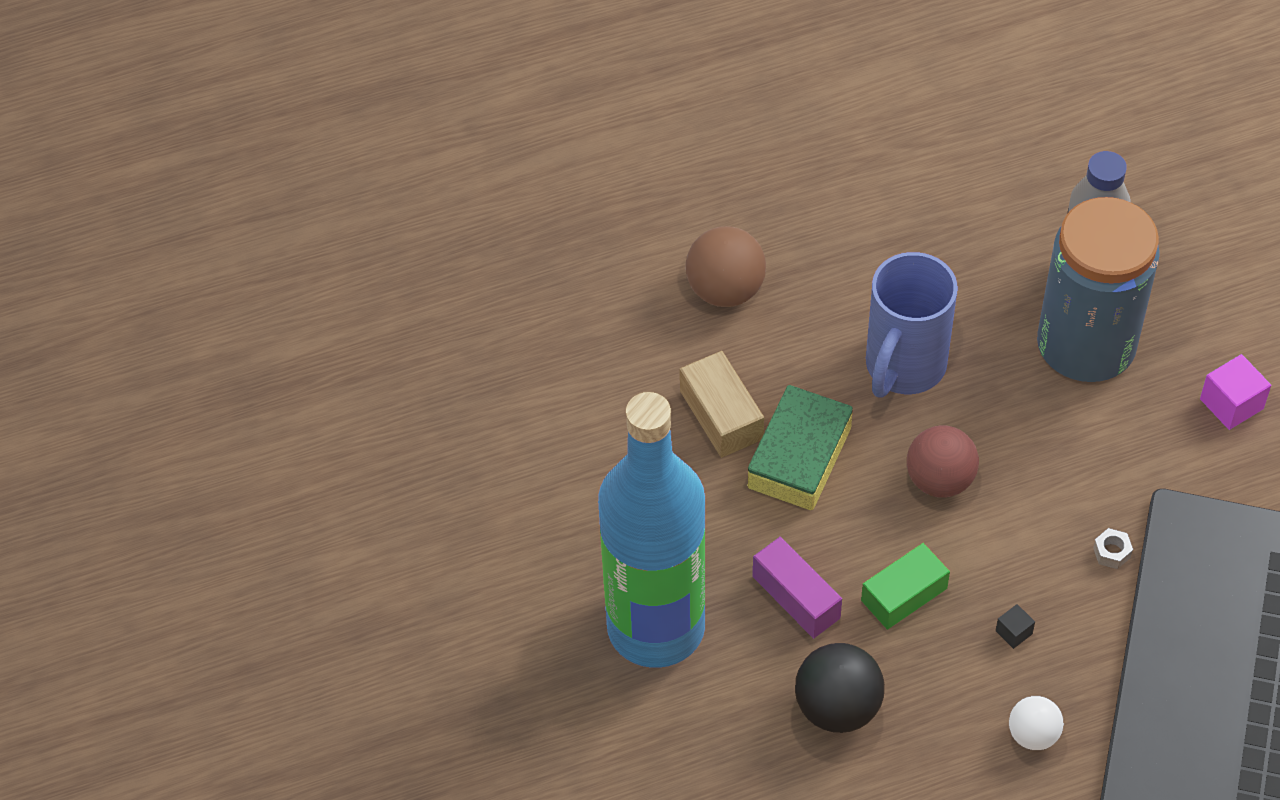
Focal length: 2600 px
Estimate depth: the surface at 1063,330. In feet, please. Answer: Somewhere near 6.8 feet.
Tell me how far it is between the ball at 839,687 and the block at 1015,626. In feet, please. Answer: Best guess: 0.5 feet.
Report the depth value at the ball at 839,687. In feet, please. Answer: The ball at 839,687 sits about 6.2 feet away.
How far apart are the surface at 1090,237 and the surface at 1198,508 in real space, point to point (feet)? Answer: It comes to 0.8 feet.
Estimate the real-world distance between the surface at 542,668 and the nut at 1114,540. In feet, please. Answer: The distance is about 1.5 feet.
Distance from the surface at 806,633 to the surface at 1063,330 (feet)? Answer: Roughly 1.1 feet in a straight line.
